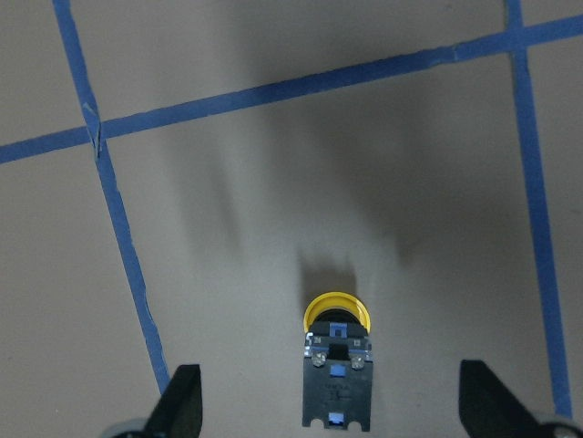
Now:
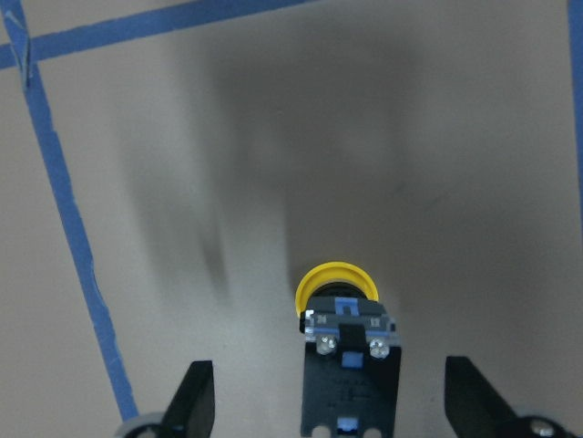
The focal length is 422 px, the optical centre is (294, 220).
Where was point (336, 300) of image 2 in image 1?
[331, 325]
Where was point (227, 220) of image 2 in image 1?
[250, 258]
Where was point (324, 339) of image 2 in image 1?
[318, 355]
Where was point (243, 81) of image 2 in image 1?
[262, 152]
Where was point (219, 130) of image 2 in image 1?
[244, 189]
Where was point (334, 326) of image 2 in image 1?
[326, 345]
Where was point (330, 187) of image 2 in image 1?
[330, 232]
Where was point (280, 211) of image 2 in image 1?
[291, 251]
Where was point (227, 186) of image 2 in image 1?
[249, 232]
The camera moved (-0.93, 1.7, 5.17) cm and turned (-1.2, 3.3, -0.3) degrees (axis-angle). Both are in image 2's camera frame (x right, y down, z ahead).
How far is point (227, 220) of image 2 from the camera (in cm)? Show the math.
Same point in image 1: (250, 258)
Lens distortion: small
Without the rotation = (250, 258) rotated by (1.2, -3.3, 0.3) degrees = (225, 249)
Parallax in y = 249 - 220 = 29 px
Pixels from centre = 249 - 220 = 29 px
Depth = (focal length × move down - pixels from centre × move ahead) / parallax = (422 × 1.7 - 29 × 5.17) / 29 = (717.4 - 149.93) / 29 = 567.47 / 29 = 19.6 cm
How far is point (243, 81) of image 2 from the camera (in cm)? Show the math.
Same point in image 1: (262, 152)
Lens distortion: small
Without the rotation = (262, 152) rotated by (1.2, -3.3, 0.3) degrees = (238, 142)
Parallax in y = 142 - 81 = 61 px
Pixels from centre = 142 - 220 = -78 px
Depth = (focal length × move down - pixels from centre × move ahead) / parallax = (422 × 1.7 - (-78) × 5.17) / 61 = (717.4 - (-403.26)) / 61 = 1120.66 / 61 = 18.4 cm
